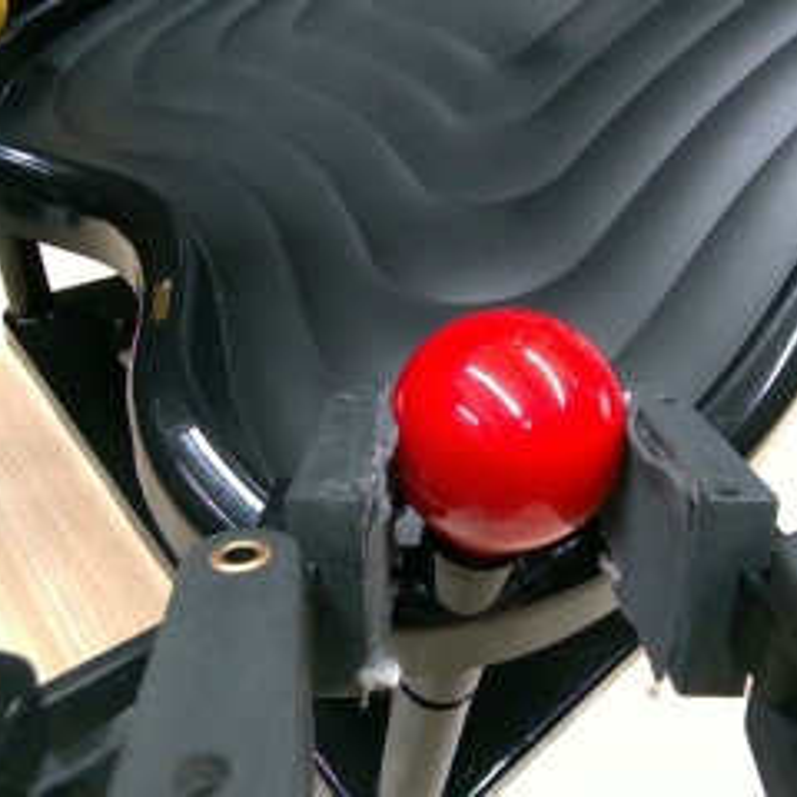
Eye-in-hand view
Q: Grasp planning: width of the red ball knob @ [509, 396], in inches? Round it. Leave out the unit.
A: 1
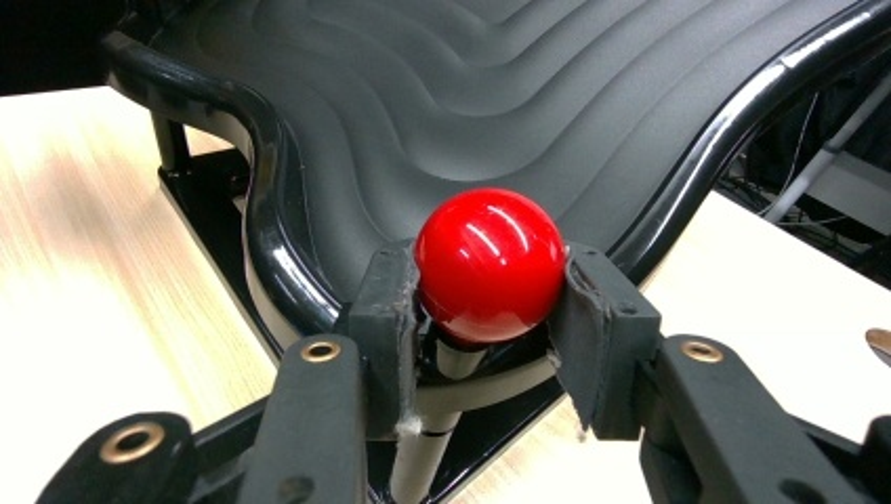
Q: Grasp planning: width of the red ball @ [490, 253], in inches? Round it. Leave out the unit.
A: 1
